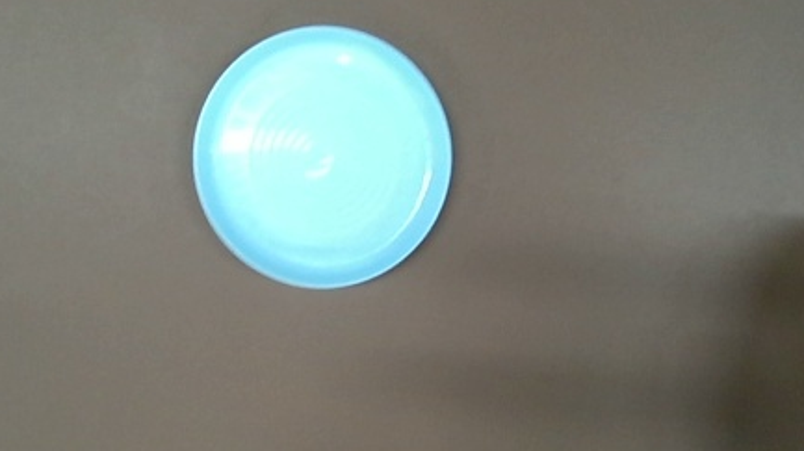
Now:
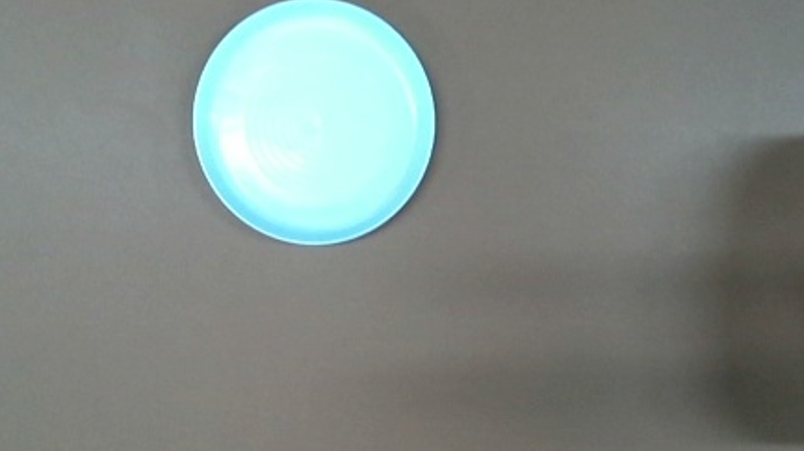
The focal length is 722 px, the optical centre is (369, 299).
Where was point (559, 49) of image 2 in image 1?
[590, 103]
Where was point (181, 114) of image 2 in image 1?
[182, 133]
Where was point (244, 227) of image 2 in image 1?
[239, 258]
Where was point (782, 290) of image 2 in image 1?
[798, 377]
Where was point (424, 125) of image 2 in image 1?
[439, 169]
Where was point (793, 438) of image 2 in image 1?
out of view
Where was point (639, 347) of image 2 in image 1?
[641, 422]
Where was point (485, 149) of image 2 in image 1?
[501, 201]
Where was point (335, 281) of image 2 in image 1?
[329, 323]
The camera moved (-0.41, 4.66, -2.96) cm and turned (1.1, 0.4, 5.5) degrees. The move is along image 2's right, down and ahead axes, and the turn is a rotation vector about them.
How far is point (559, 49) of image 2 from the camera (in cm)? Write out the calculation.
Match in image 1: (590, 103)
Lens distortion: small
With the camera's turn undone = (590, 103) rotated by (-1.1, -0.4, -5.5) degrees = (564, 98)
Shift in y = 98 - 49 = 49 px
Pixels from centre = 98 - 299 = -201 px
Depth = (focal length × move down - pixels from centre × move ahead) / shift = (722 × 4.66 - (-201) × (-2.96)) / 49 = (3364.52 - 594.96) / 49 = 2769.56 / 49 = 56.5 cm
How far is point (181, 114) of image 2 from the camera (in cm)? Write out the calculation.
Match in image 1: (182, 133)
Lens distortion: small
With the camera's turn undone = (182, 133) rotated by (-1.1, -0.4, -5.5) degrees = (163, 166)
Shift in y = 166 - 114 = 52 px
Pixels from centre = 166 - 299 = -133 px
Depth = (focal length × move down - pixels from centre × move ahead) / shift = (722 × 4.66 - (-133) × (-2.96)) / 52 = (3364.52 - 393.68) / 52 = 2970.84 / 52 = 57.1 cm
